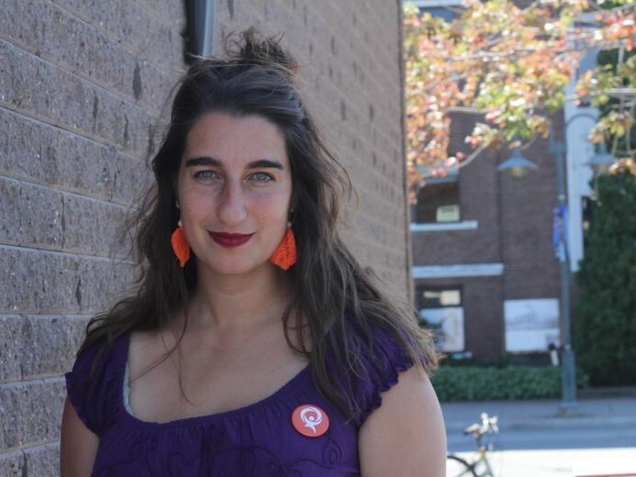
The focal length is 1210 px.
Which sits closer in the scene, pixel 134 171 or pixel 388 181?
pixel 134 171

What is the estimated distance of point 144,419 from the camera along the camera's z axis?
7.27 feet

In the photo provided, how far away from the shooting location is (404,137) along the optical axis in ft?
29.7

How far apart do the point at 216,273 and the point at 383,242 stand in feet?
16.9

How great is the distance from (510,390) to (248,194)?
21.6m

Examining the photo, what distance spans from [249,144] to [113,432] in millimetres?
595

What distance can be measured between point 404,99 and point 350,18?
219 cm

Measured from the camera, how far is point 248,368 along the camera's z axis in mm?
2264

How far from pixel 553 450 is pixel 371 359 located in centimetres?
1432

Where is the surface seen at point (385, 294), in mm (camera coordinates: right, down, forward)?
(135, 113, 2414)

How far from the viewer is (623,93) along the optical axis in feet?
47.4

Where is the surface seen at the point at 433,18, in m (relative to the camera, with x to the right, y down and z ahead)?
(1.42, -2.69, 14.81)

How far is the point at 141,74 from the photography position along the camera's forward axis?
367 cm

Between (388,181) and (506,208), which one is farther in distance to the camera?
(506,208)

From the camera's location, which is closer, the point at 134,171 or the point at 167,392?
the point at 167,392

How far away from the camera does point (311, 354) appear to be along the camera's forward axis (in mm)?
2215

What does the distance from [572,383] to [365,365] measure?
1868 centimetres

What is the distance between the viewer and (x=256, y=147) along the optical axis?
2311mm

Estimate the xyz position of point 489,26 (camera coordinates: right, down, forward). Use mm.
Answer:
(2063, -2553, 14541)

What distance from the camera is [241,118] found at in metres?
2.33

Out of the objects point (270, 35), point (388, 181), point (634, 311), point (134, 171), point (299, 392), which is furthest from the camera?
point (634, 311)

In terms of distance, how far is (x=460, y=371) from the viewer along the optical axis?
23477 mm

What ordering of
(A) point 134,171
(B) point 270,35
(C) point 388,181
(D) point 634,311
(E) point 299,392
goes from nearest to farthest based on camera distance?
(E) point 299,392 < (A) point 134,171 < (B) point 270,35 < (C) point 388,181 < (D) point 634,311
